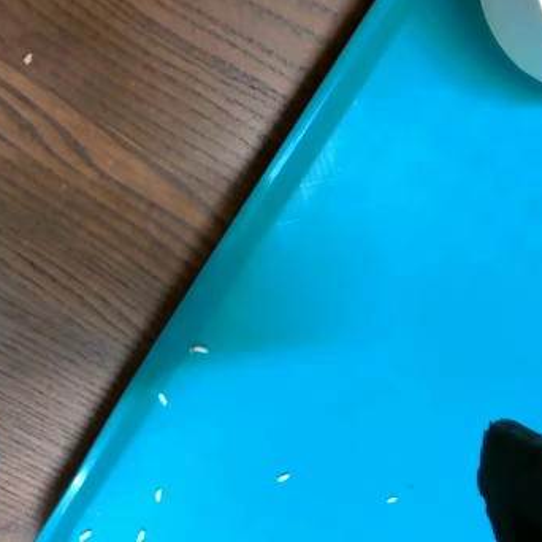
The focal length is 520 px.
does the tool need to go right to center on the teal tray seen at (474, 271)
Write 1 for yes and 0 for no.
1
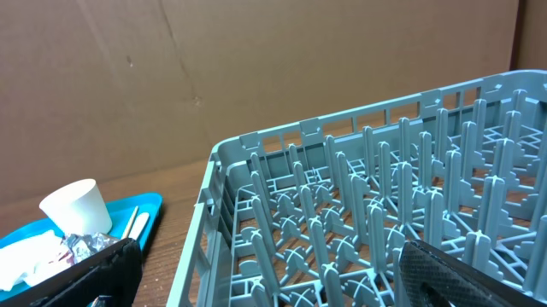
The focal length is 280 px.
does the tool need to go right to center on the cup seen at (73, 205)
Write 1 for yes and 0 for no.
0
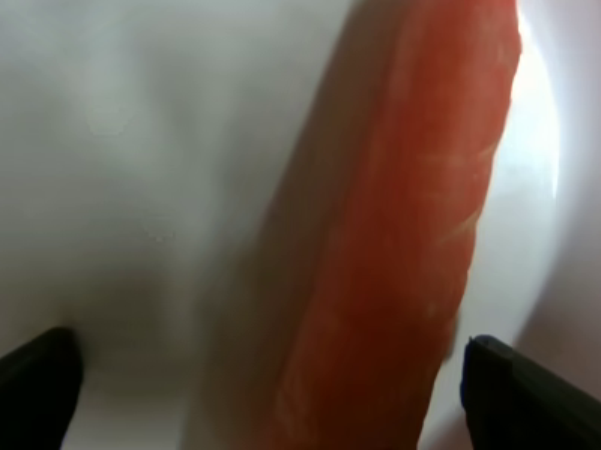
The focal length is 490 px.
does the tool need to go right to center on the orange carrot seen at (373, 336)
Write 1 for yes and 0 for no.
1
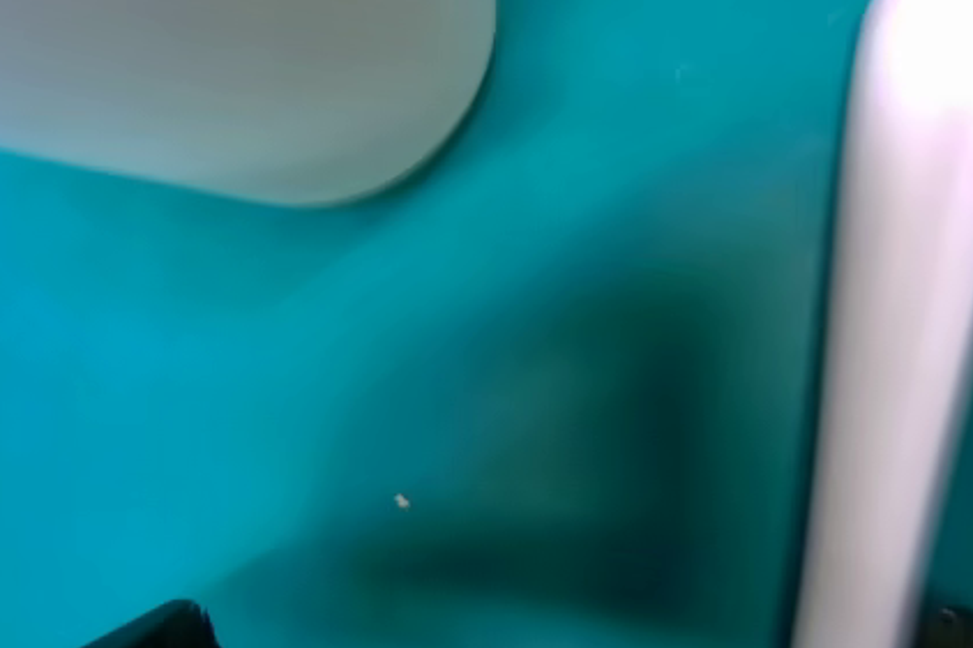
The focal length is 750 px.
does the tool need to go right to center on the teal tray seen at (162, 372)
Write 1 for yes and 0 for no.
0
